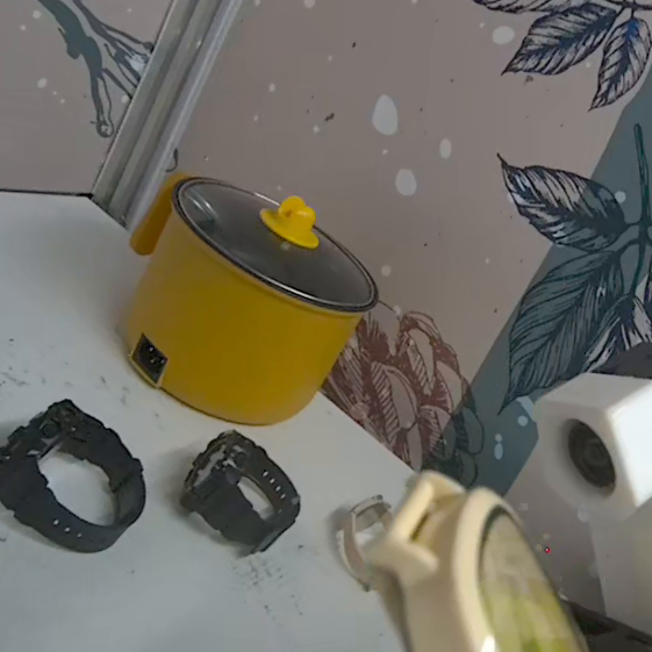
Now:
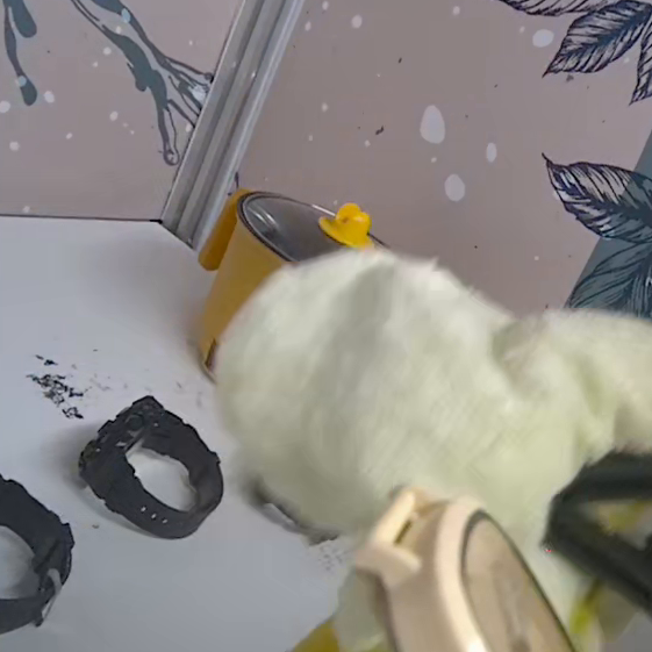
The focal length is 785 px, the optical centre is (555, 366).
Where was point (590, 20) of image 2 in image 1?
[553, 21]
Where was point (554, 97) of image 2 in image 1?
[513, 96]
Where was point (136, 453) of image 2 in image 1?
[50, 460]
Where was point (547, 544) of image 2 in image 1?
out of view
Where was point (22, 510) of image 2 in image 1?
out of view
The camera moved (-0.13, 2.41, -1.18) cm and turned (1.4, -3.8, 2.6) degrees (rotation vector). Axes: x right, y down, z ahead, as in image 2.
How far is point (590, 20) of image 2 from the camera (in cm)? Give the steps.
Same point in image 1: (553, 21)
Lens distortion: small, but non-square pixels can throw off triangulation
Depth by eye ≈ 70.5 cm
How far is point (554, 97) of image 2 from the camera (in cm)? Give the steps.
Same point in image 1: (513, 96)
Lens distortion: small, but non-square pixels can throw off triangulation
Depth by eye ≈ 72.7 cm
